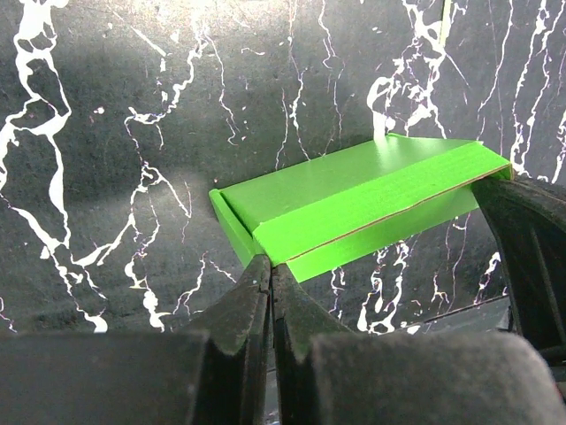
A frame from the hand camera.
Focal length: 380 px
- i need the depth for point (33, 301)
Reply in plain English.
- The estimated depth of point (33, 301) from the camera is 8.3 inches.
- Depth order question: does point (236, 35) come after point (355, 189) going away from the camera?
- Yes.
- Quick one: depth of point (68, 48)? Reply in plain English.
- The distance between the lens and point (68, 48) is 6.8 inches.
